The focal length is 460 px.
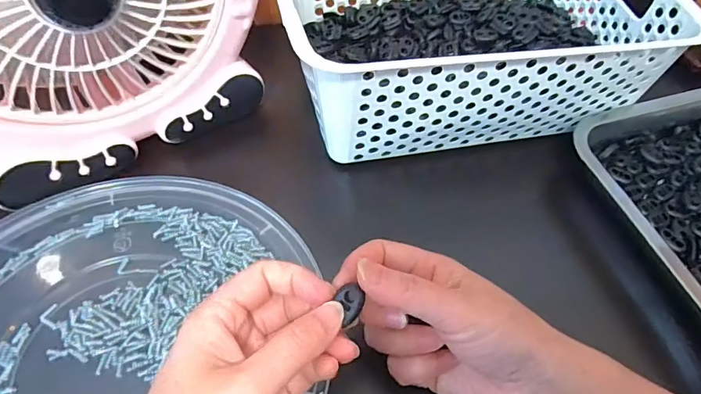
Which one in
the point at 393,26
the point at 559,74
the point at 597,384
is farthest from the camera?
the point at 393,26

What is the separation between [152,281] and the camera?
1.012 feet

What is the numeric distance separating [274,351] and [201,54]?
246mm

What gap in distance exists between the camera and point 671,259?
0.957ft

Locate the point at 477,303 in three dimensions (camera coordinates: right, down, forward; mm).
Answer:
(64, 53, 227)

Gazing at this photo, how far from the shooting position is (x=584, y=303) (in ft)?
1.255

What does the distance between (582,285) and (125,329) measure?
34.5 cm

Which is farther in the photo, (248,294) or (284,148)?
(284,148)

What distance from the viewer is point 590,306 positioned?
14.86 inches

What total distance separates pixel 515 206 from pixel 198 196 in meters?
0.281

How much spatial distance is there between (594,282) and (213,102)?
347mm

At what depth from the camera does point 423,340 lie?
9.54 inches

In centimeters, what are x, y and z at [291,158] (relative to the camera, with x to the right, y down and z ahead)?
(-6.0, -4.1, 47.5)

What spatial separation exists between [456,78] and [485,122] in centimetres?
6.3

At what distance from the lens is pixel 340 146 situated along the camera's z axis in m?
0.354

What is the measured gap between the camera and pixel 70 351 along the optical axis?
0.281 metres

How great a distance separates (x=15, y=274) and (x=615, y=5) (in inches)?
20.83

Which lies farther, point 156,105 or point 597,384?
point 156,105

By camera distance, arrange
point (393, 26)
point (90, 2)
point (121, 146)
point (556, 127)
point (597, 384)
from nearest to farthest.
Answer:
point (597, 384) < point (90, 2) < point (121, 146) < point (556, 127) < point (393, 26)

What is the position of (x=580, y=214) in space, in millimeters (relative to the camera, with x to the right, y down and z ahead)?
(193, 15, 371)

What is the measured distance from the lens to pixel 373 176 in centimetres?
48.2

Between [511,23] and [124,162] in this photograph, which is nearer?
[124,162]

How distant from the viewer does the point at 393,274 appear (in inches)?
9.04
